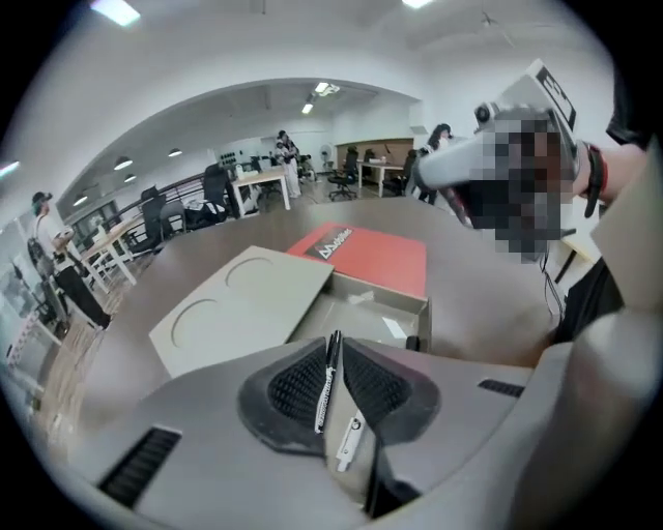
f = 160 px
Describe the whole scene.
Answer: A gripper with dark, textured fingers is in the foreground, with a pen between them, over a table holding an open beige box, a beige panel and a red piece with a dark label. Someone's arm, with a band on the wrist, reaches in from the right beside a pixelated area. Behind the table is a bright office with desks, black chairs and a few people.
the box at (366,324) further than 32 cm from cam
(Y/N)
Answer: N.
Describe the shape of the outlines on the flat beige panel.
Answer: The outlines on the beige panel are rounded, like circles.
Checking: how far is the surface at (373,299) from the box at (366,324)? In centimeters, please.
Answer: 4.2 cm.
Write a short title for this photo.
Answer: Gripper Working at an Office Table
